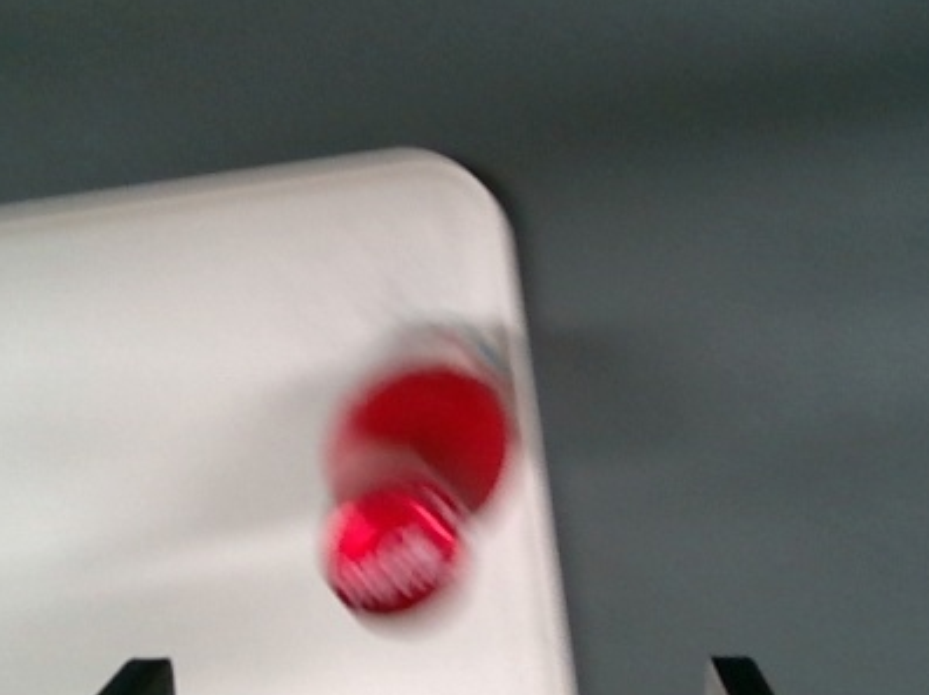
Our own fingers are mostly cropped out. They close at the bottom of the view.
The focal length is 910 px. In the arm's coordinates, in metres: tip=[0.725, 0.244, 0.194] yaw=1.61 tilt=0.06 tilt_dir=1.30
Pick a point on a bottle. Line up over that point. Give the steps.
Bottle: pixel (408, 492)
Going straight down, the gripper lands at: (434, 518)
Error right in the picture ≈ -0.007 m
Error up in the picture ≈ 0.006 m
Picture right, in the arm's axes = (cos(yaw), sin(yaw)) = (cos(1.61), sin(1.61)) = (-0.039, 0.999)
Picture up, in the arm's axes = (-sin(yaw), cos(yaw)) = (-0.999, -0.039)
Move = error right × picture right + error up × picture up = -0.007 × (-0.039, 0.999) + 0.006 × (-0.999, -0.039) = (-0.006, -0.007) m
New position = tip + move = (0.725, 0.244) + (-0.006, -0.007) = (0.719, 0.237) m
Distance to move = √((-0.006)² + (-0.007)²) = 0.009 m
Already lined up (within 0.02 m)? 0.009 < 0.02, so yes
